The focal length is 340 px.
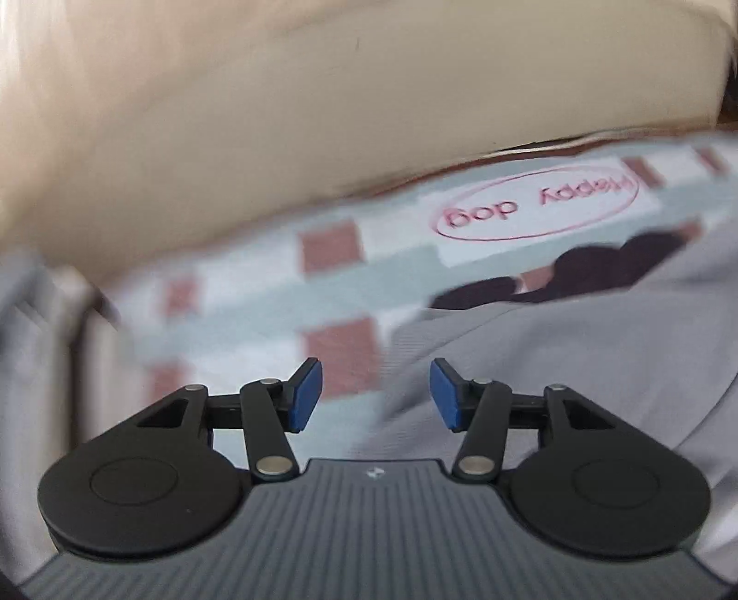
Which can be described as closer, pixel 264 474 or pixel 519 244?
pixel 264 474

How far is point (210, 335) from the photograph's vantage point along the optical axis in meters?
0.274

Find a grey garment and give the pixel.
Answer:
[577, 360]

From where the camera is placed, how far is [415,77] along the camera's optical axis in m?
0.286

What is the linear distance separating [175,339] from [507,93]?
16.78 inches

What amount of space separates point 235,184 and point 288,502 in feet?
1.202

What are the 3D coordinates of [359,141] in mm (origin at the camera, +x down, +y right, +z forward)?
(-161, -16, 337)

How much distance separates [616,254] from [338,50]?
30.7 cm

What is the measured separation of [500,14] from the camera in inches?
9.11

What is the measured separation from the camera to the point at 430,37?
253mm

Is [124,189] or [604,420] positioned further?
[124,189]

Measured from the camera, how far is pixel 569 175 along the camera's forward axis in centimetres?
30.5

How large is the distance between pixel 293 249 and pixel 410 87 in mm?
200

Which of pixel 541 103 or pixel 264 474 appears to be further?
pixel 541 103

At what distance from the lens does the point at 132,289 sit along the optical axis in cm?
34.2

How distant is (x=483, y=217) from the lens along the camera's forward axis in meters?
0.287

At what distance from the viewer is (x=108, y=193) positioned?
0.307 metres

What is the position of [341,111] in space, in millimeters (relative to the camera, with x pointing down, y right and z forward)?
(-183, -33, 306)
